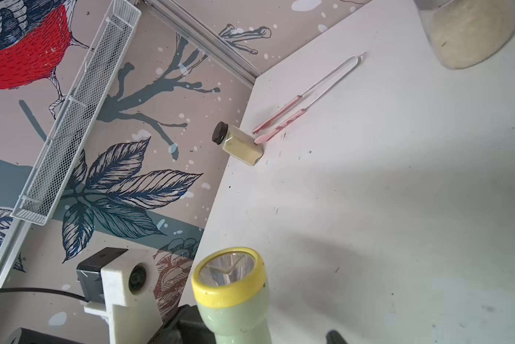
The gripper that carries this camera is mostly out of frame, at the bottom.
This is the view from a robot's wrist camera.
TCP lateral offset to the small spice jar located at (229, 137): left by 2.0 in
